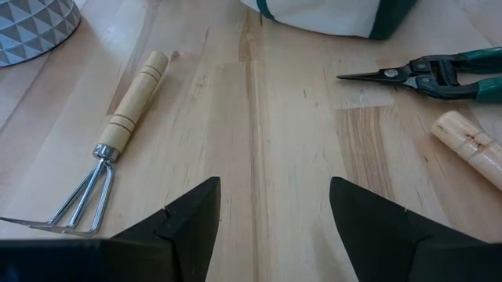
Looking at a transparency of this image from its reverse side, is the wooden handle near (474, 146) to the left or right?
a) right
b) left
b)
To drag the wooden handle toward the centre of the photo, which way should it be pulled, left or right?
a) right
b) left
b)
